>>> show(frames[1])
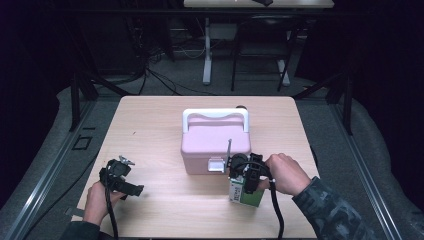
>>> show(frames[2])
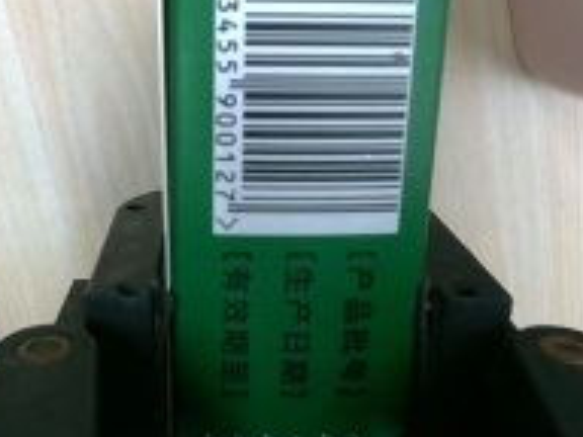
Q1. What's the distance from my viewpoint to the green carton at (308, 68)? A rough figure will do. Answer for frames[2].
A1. The camera is 70 mm from the green carton at (308, 68).

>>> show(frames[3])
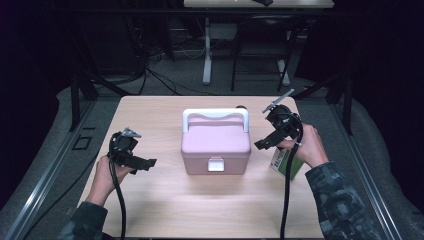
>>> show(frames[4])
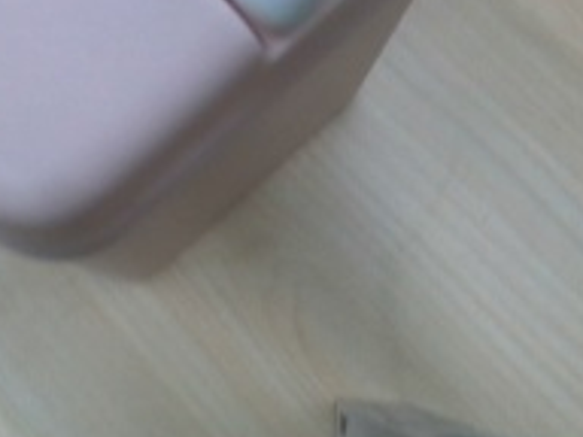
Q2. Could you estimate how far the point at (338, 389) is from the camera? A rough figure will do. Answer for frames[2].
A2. It's 83 mm away.

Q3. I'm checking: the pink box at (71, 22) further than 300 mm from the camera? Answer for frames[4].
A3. No.

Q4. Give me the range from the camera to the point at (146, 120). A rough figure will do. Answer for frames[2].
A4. Its depth is about 216 mm.

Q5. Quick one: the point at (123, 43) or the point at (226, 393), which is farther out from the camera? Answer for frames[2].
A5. The point at (123, 43) is farther.

